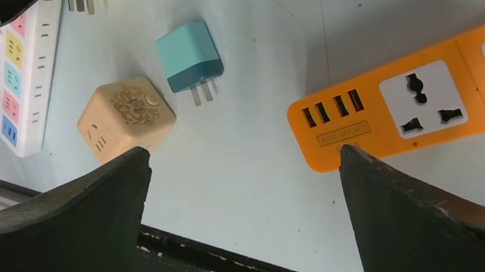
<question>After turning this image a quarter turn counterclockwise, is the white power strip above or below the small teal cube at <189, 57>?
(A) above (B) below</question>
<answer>(B) below</answer>
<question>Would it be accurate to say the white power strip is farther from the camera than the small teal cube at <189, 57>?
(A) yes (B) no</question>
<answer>(A) yes</answer>
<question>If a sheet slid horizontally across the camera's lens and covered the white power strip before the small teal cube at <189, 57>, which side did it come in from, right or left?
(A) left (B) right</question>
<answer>(A) left</answer>
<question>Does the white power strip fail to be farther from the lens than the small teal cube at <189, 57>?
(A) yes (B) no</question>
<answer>(B) no</answer>
